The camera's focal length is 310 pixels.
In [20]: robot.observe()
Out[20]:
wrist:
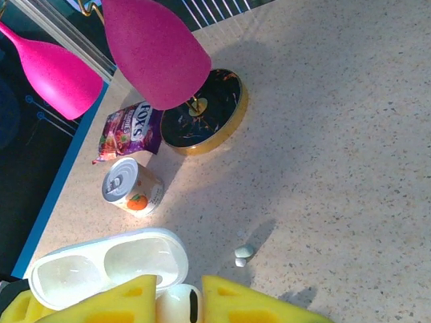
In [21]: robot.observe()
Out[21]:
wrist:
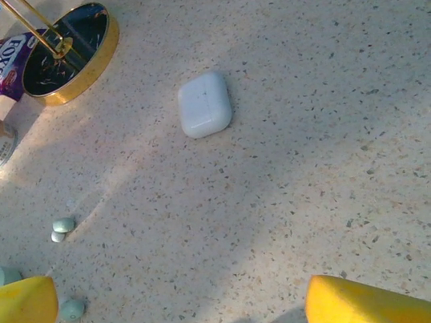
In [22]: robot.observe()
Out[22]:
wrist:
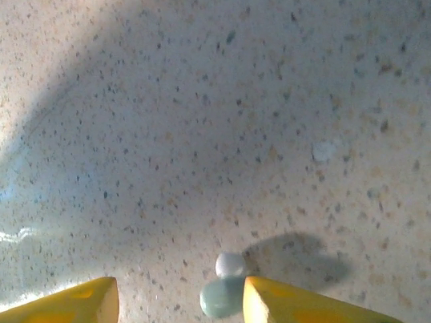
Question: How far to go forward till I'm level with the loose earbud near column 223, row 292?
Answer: 0.021 m

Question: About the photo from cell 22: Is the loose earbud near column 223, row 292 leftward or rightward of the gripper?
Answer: Right

